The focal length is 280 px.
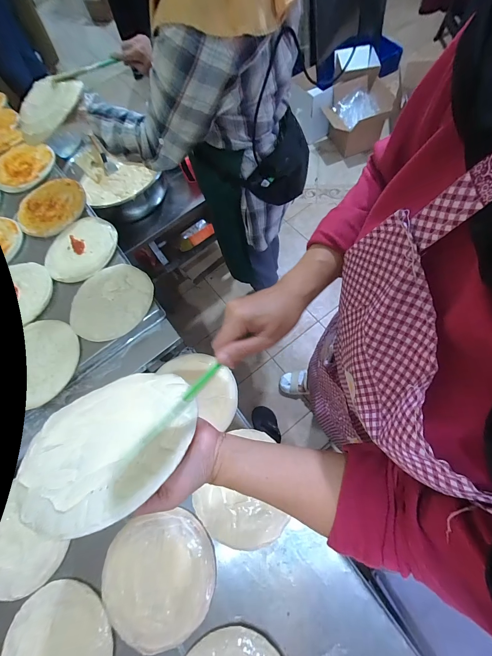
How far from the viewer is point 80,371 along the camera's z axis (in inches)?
24.97

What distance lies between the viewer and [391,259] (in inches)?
8.34

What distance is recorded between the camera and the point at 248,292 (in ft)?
5.083

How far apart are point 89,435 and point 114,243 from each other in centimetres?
57.7

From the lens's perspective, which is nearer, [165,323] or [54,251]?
[165,323]

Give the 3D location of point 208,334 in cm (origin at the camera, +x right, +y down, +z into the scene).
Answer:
(-19.1, 3.1, 144.9)

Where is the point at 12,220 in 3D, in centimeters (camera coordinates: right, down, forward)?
(-69.3, -31.8, 83.7)

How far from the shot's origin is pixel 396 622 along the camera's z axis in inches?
18.52

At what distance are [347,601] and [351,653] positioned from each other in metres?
0.062

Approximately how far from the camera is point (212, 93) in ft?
1.607

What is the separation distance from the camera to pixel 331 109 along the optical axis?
1.728 m

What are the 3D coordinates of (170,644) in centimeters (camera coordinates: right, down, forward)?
(-12.6, 52.6, 46.9)

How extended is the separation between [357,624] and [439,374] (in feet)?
1.828

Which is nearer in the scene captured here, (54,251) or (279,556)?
(279,556)

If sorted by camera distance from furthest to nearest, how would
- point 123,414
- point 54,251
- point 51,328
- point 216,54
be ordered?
point 54,251
point 51,328
point 216,54
point 123,414

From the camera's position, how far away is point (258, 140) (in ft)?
2.051

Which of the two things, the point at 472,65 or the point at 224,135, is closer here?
the point at 472,65

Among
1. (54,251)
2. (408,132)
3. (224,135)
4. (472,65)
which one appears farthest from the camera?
(54,251)

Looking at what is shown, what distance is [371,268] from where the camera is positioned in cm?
23.2

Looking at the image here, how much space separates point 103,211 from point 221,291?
709 mm

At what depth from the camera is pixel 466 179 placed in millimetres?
156

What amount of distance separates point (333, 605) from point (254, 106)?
0.910m

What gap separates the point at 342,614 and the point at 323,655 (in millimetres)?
62
